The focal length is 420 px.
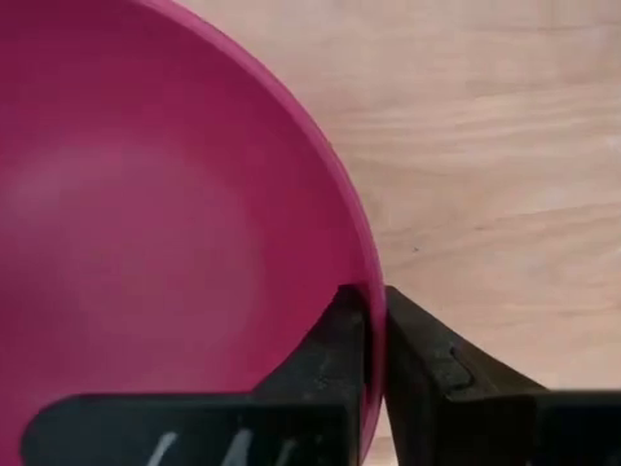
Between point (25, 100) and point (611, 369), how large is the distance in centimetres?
23.8

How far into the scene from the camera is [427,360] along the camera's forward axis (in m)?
0.066

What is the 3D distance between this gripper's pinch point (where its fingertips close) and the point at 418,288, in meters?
0.061

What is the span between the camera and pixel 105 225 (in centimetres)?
13.8

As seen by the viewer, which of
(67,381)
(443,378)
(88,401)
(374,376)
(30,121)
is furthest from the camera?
(67,381)

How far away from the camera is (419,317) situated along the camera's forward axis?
83 mm

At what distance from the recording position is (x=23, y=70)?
11.2 centimetres

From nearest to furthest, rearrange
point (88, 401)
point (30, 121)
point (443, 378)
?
point (88, 401)
point (443, 378)
point (30, 121)

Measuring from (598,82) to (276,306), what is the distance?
140mm

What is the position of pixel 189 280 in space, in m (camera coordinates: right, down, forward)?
(-0.040, 0.016, 0.140)

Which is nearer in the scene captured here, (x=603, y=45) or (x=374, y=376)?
(x=374, y=376)

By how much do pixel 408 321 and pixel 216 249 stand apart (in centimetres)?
7.5

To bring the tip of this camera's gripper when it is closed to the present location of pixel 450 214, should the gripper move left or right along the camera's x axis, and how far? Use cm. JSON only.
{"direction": "right", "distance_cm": 3.8}

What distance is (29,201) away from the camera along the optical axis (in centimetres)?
13.4

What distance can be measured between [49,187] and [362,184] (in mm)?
102

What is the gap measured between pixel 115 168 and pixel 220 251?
0.041 metres

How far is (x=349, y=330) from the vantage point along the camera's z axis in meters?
0.078

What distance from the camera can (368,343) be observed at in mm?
90

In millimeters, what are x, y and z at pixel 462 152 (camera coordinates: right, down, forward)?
(56, -30, 151)

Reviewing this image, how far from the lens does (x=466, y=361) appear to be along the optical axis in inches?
2.56

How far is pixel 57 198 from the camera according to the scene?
13.5cm

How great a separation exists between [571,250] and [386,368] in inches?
4.68

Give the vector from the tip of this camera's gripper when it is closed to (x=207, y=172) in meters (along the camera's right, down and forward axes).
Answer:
(-0.047, -0.039, 0.021)

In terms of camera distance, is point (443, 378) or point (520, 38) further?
point (520, 38)

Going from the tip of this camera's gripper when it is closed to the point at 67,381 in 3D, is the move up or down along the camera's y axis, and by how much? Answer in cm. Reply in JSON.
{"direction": "down", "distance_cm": 2.9}

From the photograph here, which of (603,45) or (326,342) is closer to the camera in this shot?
(326,342)

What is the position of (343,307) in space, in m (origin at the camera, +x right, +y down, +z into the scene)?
(0.007, 0.016, 0.090)
